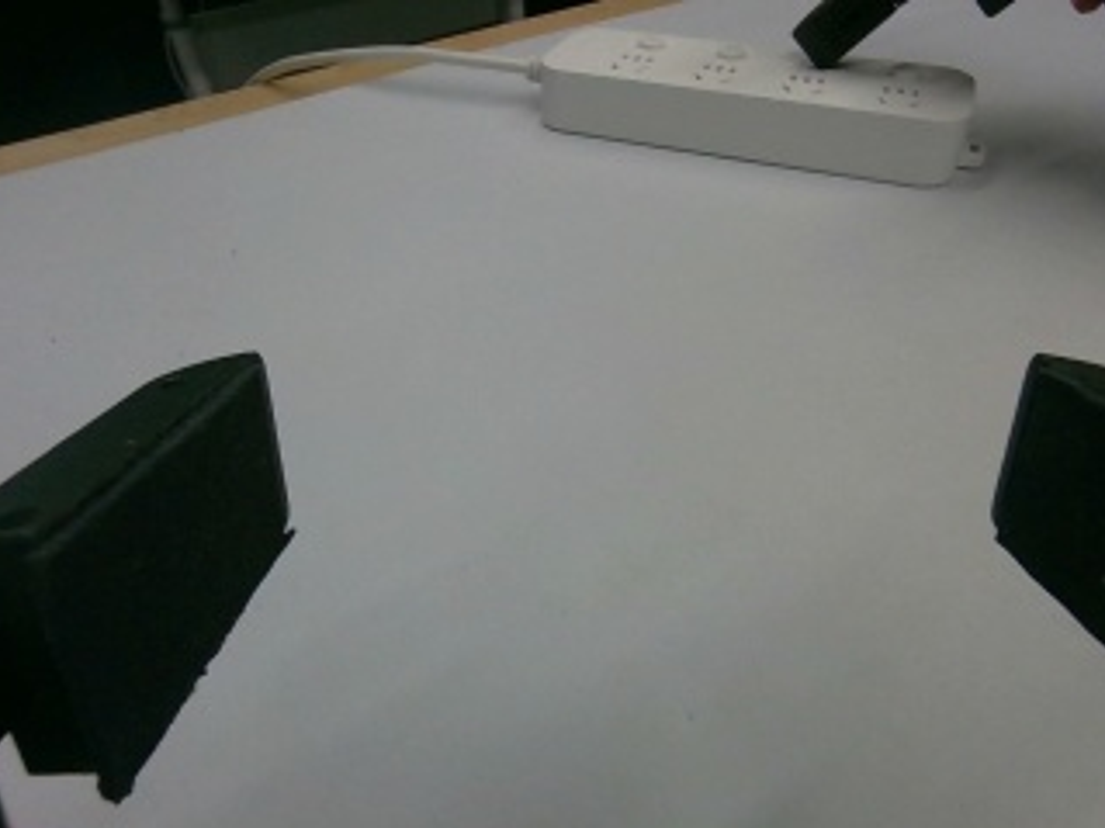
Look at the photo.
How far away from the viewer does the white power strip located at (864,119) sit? 33.0 cm.
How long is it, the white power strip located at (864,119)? 19.9 cm.
